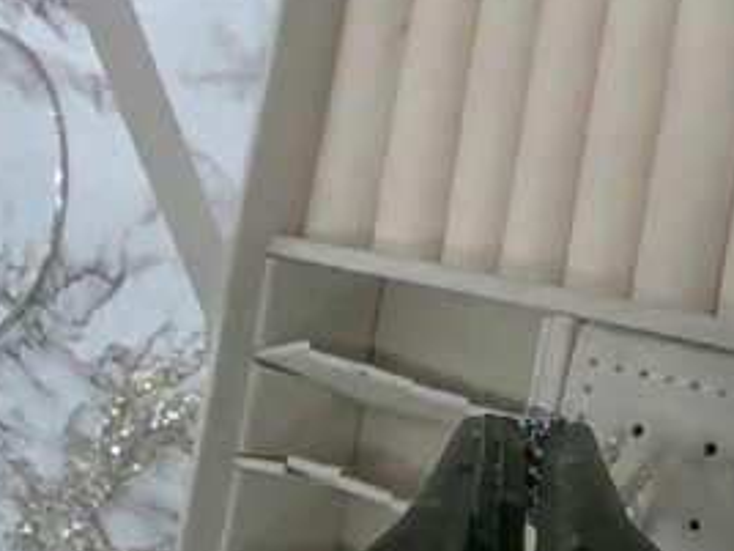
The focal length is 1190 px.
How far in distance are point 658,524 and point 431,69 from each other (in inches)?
3.60

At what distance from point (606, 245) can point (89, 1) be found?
89 millimetres

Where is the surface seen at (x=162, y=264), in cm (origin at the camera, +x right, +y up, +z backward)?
(-5.6, 0.3, -35.6)

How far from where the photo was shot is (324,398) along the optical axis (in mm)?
244

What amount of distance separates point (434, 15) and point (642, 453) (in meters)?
0.089

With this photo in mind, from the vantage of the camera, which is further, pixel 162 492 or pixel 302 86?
pixel 162 492

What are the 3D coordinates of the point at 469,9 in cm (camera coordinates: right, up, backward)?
(1.9, 4.8, -21.6)

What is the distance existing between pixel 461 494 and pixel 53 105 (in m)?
0.304

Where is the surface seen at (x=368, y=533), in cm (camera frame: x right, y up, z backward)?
(0.1, -5.3, -24.8)

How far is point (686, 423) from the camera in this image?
6.98 inches

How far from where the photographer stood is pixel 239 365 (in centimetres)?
22.6

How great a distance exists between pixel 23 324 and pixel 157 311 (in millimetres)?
58

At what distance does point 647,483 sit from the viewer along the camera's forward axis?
0.590 feet

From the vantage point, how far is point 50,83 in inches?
15.42

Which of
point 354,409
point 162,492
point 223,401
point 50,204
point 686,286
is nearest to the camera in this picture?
point 686,286

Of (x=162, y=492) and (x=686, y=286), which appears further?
(x=162, y=492)

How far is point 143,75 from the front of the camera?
0.657 ft

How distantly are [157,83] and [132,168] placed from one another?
0.549 ft

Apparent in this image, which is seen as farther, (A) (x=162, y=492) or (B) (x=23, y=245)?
(B) (x=23, y=245)

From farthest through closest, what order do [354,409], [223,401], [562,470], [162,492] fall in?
1. [162,492]
2. [354,409]
3. [223,401]
4. [562,470]

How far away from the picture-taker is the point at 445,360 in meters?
0.244

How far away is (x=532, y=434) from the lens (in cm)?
13.7

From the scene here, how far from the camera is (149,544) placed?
0.353 m
